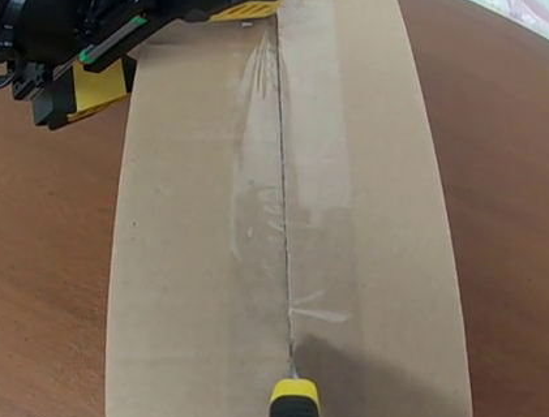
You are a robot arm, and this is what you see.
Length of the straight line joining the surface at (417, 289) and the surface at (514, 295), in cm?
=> 23.7 cm
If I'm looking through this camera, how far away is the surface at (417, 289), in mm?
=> 184 mm
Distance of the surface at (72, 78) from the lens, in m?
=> 0.276 m
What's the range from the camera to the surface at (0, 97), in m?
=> 0.441 m
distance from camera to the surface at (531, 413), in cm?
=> 33.6 cm
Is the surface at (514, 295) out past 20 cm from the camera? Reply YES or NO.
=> YES
